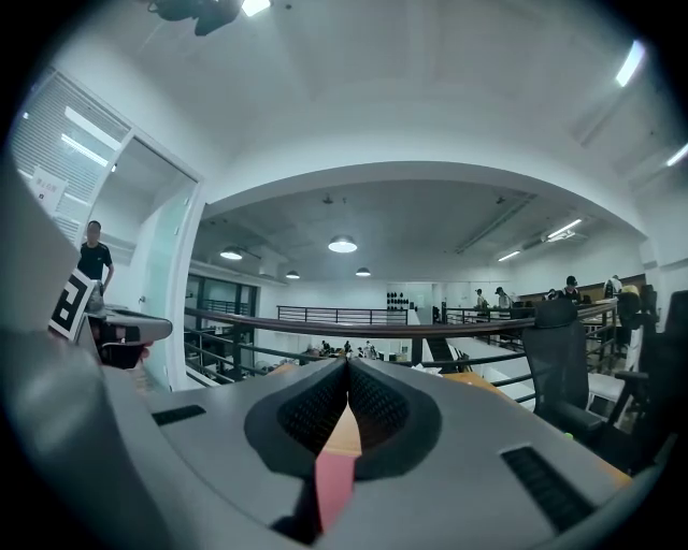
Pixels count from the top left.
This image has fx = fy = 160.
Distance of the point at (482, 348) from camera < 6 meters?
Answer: yes
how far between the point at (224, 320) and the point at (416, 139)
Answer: approx. 2.34 meters
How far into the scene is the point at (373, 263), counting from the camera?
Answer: approx. 6.15 meters
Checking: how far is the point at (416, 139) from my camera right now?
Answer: approx. 1.10 meters
